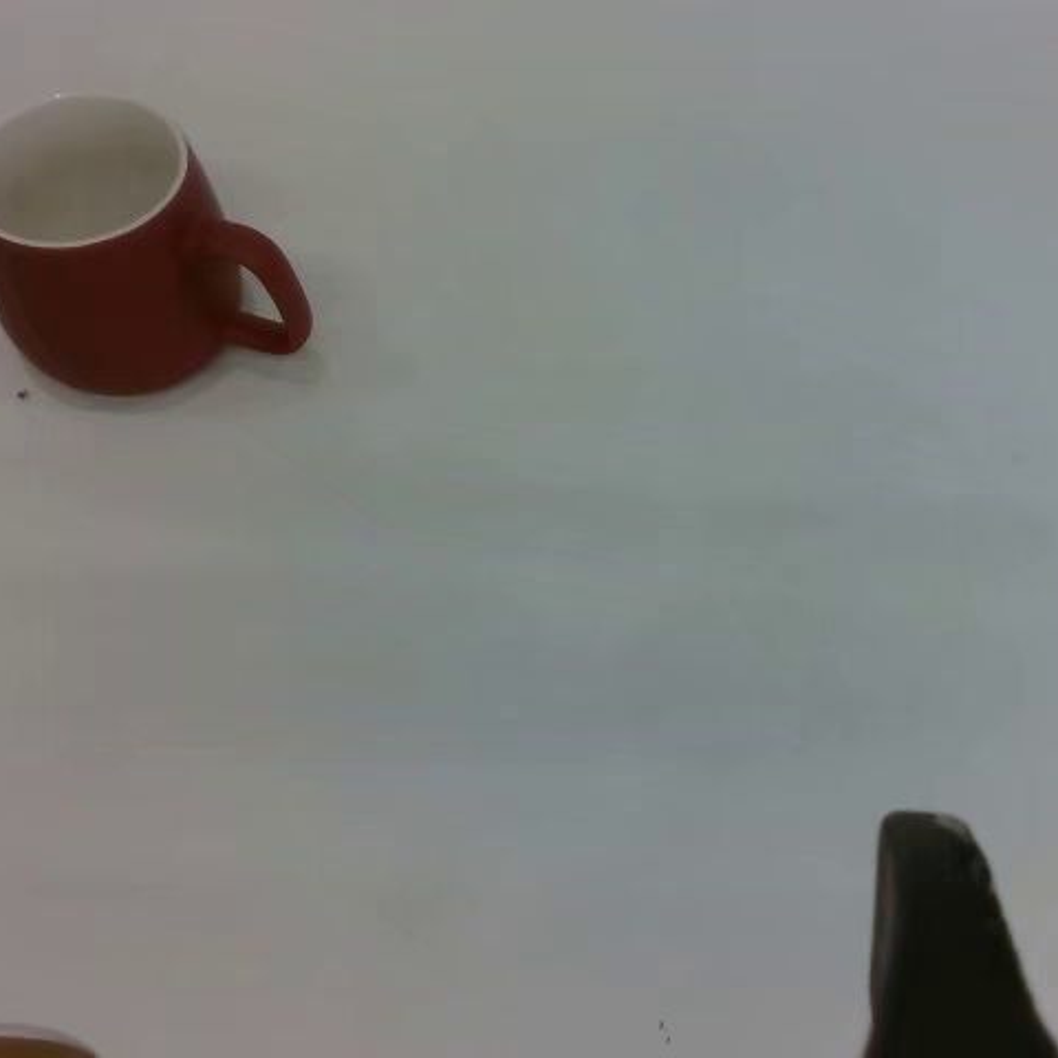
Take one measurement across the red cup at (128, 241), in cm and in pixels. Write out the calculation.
Actual span ≈ 11.1 cm
Edges: (80, 98), (176, 384)
Span in the image = √((176 − 80)² + (384 − 98)²) = 302 px
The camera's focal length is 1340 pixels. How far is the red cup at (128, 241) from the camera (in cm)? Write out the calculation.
Depth = focal length × actual span / span in the image = 1340 × 11.1 / 302 = 49.3 cm
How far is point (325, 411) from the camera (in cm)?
55.1
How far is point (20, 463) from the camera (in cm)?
52.8
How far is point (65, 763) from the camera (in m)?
0.47
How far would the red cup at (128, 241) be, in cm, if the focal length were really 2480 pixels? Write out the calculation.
Depth = focal length × actual span / span in the image = 2480 × 11.1 / 302 = 91.2 cm
